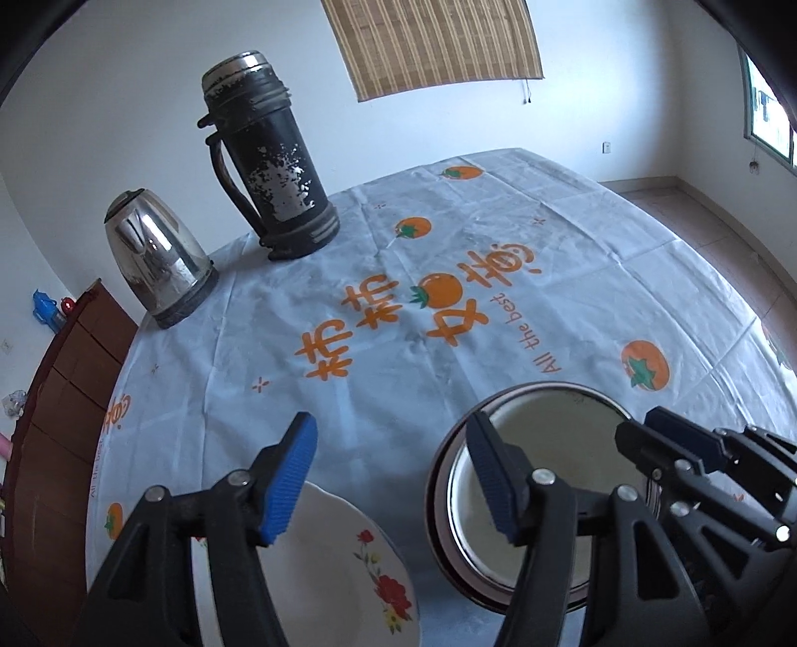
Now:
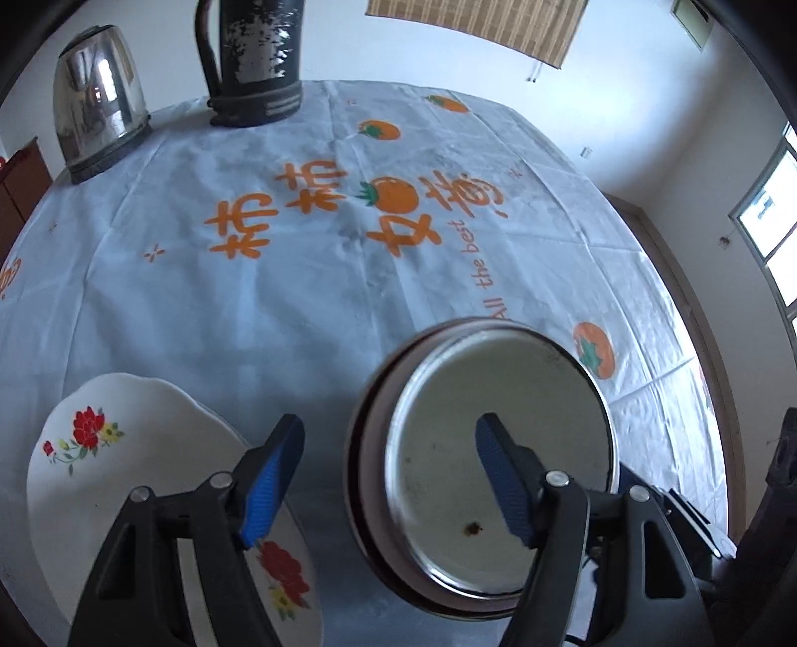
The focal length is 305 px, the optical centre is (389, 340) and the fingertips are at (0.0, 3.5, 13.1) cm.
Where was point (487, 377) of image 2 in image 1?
[530, 431]
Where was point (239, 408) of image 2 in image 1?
[355, 492]
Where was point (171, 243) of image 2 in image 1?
[272, 375]
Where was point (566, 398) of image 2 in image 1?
[602, 431]
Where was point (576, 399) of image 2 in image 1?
[610, 428]
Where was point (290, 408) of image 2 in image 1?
[393, 486]
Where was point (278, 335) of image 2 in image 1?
[376, 433]
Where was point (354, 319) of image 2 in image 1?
[432, 408]
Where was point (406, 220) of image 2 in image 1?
[456, 310]
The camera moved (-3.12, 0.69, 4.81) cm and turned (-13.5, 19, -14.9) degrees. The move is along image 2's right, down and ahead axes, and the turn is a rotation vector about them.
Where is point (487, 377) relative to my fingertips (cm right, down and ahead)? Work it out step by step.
Match in image 1: (530, 431)
Lens distortion: too large to triangulate
Depth by eye: about 13.2 cm
Right of the camera: about 4.4 cm
Down from the camera: about 1.7 cm
From the fingertips = (right, down, depth) - fingertips = (4.4, 1.7, 13.2) - (0.0, 3.5, 13.1) = (4.4, -1.8, 0.1) cm
Between the fingers? maybe
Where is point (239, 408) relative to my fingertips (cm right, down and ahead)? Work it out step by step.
Match in image 1: (355, 492)
Lens distortion: too large to triangulate
Depth by eye: about 15.1 cm
Right of the camera: about -8.3 cm
Down from the camera: about 3.8 cm
From the fingertips = (right, down, depth) - fingertips = (-8.3, 3.8, 15.1) - (0.0, 3.5, 13.1) = (-8.3, 0.3, 2.0) cm
Between the fingers? no
